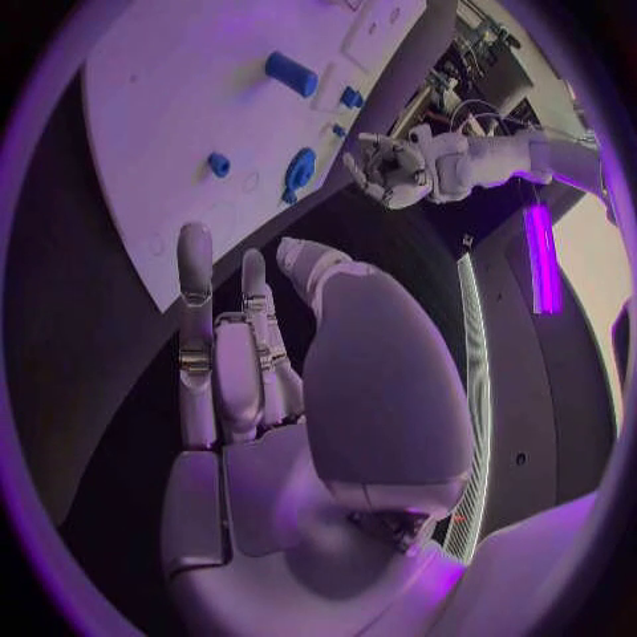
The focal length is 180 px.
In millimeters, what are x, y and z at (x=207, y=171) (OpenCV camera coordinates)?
(-86, -94, 111)

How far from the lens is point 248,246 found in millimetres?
314

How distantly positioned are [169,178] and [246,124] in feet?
0.232

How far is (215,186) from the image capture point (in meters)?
0.132

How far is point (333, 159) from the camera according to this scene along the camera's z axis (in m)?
0.336

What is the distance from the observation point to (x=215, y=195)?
0.141 metres

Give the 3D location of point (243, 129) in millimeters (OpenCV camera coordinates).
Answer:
(-59, -125, 110)

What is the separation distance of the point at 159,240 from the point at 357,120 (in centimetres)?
38.9

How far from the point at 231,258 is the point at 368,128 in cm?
42.3

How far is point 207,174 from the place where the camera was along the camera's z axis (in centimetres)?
11.3

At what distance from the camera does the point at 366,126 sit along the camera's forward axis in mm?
337

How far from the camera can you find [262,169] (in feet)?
0.576

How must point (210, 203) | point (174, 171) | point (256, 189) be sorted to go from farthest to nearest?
point (256, 189)
point (210, 203)
point (174, 171)

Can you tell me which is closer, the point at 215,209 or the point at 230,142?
the point at 230,142

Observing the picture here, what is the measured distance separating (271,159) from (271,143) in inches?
0.90

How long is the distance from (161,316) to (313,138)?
29.3cm

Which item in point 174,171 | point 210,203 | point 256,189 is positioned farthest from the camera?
point 256,189

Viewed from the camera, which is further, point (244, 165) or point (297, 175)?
point (297, 175)

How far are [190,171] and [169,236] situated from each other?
52 mm

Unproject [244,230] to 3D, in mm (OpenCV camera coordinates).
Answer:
(-103, -104, 243)

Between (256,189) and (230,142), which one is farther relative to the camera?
(256,189)

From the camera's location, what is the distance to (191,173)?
99mm

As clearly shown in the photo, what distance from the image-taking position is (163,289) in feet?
0.502
